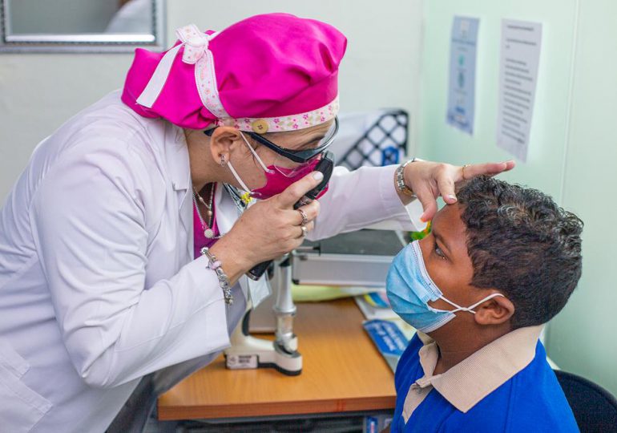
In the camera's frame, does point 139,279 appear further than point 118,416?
No

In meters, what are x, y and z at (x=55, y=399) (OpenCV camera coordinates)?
(-0.47, 0.34, 1.35)

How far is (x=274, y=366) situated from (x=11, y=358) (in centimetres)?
69

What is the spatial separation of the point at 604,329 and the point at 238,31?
1.04 metres

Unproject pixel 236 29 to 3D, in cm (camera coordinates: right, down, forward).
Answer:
(-13, -33, 129)

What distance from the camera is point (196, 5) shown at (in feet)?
8.23

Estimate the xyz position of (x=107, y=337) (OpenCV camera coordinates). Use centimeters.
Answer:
(-33, 20, 118)

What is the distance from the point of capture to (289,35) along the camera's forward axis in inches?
50.3

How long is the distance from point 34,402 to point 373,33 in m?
1.79

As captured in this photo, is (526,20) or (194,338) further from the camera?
(526,20)

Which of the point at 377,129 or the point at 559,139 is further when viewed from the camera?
the point at 377,129

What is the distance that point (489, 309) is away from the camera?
126 cm

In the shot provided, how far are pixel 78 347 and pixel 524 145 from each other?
128cm

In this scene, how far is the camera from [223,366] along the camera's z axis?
1.83m

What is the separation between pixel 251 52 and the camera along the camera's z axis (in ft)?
4.11

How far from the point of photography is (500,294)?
1.23m

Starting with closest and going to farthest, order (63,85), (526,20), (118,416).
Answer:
(118,416)
(526,20)
(63,85)

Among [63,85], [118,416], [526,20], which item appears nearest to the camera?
[118,416]

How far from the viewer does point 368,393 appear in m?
1.70

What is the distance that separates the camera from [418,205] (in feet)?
5.64

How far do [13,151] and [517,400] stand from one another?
2.01 m

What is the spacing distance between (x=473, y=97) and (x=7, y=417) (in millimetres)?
1664

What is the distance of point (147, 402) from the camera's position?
1.69m
